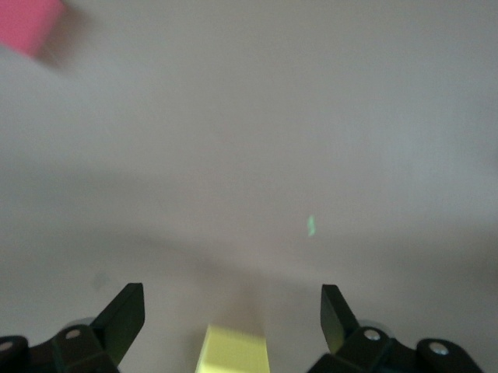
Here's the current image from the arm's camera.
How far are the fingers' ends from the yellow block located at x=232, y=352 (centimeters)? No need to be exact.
15
